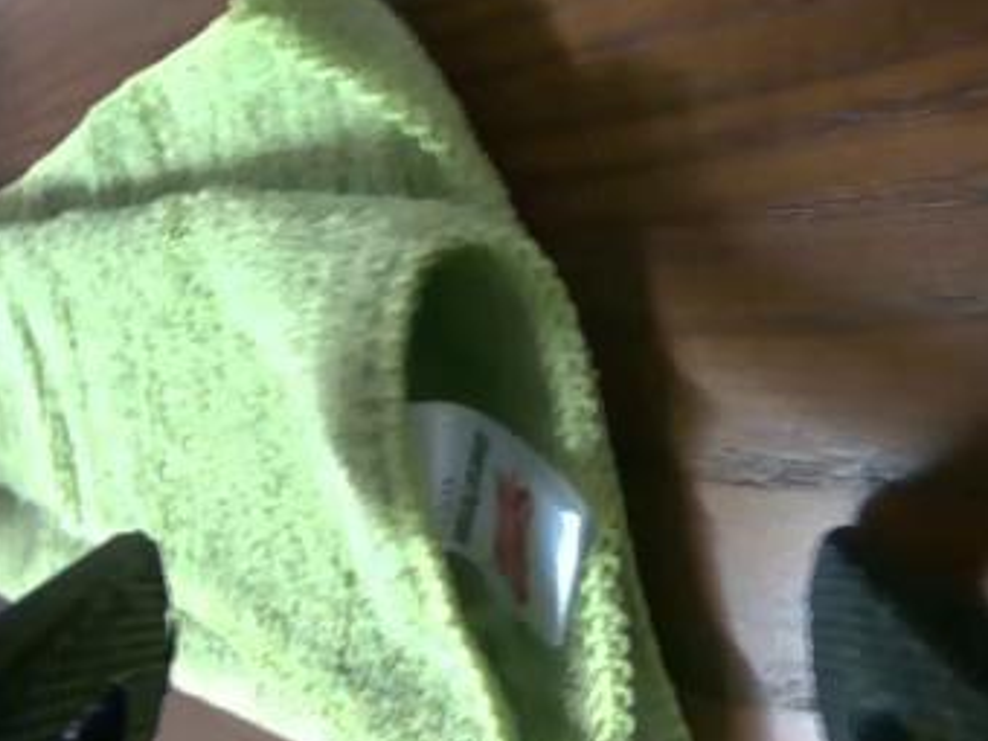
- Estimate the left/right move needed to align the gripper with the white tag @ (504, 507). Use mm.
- 3 mm right
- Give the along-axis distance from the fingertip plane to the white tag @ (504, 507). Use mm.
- 15 mm
